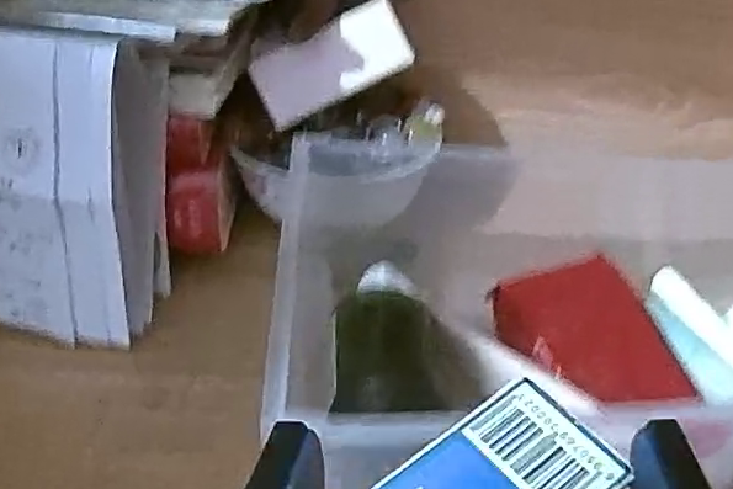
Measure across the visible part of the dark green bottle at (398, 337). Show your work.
True size: about 3.8 cm
Endpoints: (334, 340), (439, 336)
Size in the image = sqrt((439 - 334)^2 + (340 - 336)^2) = 105 px
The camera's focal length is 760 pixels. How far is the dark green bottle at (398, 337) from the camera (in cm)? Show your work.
Distance from the camera = focal length * true size / size in the image = 760 * 3.8 / 105 = 27.5 cm
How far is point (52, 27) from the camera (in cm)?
23.7
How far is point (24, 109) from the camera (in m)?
0.239
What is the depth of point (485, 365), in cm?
27.2
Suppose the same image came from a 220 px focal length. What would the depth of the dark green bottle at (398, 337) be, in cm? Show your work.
Distance from the camera = focal length * true size / size in the image = 220 * 3.8 / 105 = 8.0 cm
